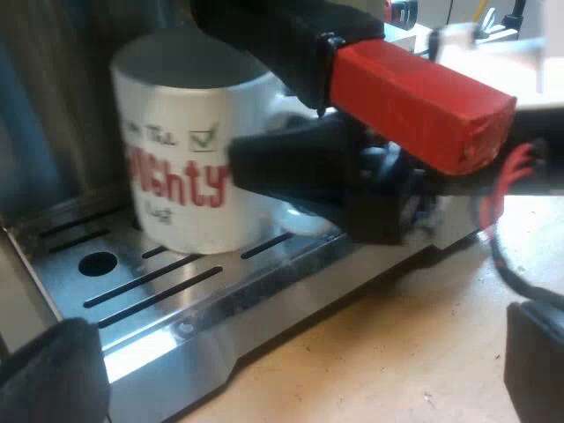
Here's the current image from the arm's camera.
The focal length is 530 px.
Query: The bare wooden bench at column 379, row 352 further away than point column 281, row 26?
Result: yes
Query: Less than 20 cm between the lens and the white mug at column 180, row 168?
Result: no
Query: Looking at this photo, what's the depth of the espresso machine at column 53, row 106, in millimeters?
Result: 275 mm
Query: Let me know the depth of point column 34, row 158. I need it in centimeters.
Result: 28.3 cm
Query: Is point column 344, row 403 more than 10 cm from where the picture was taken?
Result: yes
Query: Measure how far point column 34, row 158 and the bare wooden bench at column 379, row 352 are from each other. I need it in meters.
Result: 0.214 m
